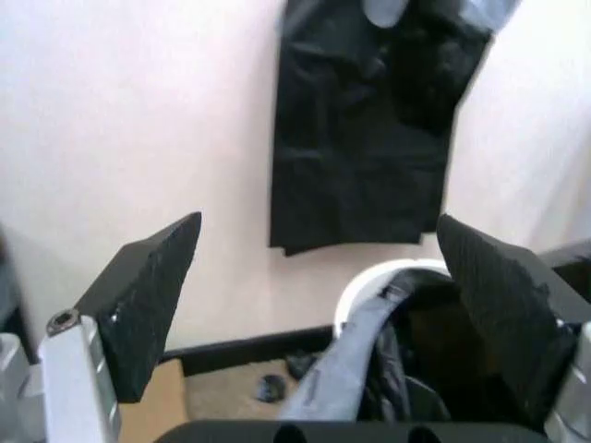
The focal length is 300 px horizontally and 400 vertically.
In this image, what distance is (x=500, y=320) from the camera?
0.295 feet

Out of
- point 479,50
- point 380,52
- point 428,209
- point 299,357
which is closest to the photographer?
point 479,50

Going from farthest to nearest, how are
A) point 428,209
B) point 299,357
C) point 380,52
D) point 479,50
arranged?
point 299,357 > point 428,209 > point 380,52 > point 479,50

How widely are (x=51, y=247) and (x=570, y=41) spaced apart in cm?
98.2

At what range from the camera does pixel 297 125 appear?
0.467 metres

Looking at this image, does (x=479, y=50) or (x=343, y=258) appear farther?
(x=343, y=258)

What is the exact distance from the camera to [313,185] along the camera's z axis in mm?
501

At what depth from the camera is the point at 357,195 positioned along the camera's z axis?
52.7cm

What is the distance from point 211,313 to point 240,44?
37.4 cm

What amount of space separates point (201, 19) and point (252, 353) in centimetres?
48.3

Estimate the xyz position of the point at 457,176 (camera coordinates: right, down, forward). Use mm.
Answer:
(337, -71, 613)

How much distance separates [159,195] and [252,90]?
8.04 inches

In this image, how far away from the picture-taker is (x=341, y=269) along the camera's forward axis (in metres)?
0.627

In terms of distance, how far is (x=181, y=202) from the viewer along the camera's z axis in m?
0.515

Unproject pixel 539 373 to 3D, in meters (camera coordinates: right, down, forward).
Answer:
(0.063, 0.029, 0.076)

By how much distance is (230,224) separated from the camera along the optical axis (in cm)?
54.6

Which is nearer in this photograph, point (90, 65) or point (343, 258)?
point (90, 65)

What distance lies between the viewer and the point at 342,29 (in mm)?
444

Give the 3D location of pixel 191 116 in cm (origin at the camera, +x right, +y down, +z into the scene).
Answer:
(-16.3, -12.8, 47.9)

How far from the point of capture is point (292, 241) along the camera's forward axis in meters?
0.519

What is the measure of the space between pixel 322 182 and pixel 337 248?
0.145 metres

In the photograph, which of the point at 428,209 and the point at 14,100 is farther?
the point at 428,209

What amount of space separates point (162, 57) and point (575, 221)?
0.924 meters
